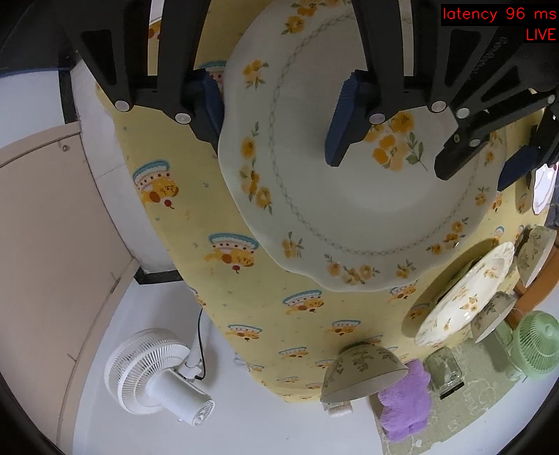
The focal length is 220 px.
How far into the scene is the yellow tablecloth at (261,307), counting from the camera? Close to 0.195 m.
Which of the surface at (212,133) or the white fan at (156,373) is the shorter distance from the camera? It's the surface at (212,133).
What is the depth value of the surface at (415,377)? The surface at (415,377) sits about 0.309 m away.
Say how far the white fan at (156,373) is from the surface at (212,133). Straight line: 0.560 m.
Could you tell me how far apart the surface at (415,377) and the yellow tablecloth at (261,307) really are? The distance is about 0.441 m.
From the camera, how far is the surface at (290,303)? 0.195 m, roughly.
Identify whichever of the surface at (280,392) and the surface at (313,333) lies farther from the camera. The surface at (280,392) is more distant.
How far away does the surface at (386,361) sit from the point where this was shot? It's 0.193 m away.
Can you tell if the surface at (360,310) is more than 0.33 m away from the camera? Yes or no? no
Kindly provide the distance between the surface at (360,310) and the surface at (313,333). ~0.063 m
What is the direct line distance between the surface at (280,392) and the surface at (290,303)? The distance is about 0.329 m.
